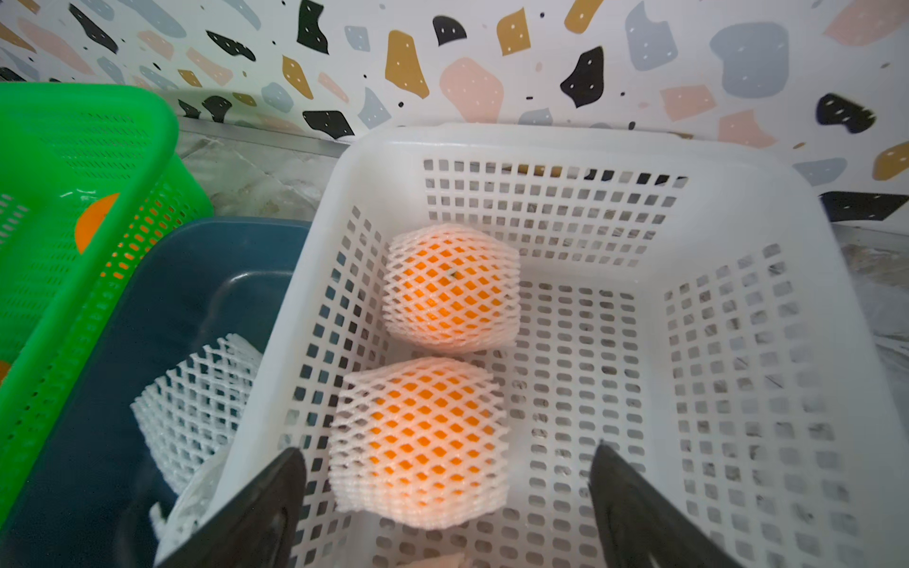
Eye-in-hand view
> To be placed on the dark blue bin near (206, 288), does the green basket near (86, 138) have to go down or up in the frame?
Down.
> Based on this photo, does the end effector appear right of the dark blue bin near (206, 288)?
Yes.
> Which way do you shift the gripper sideways to narrow the gap between it and the green basket near (86, 138)?
Left.
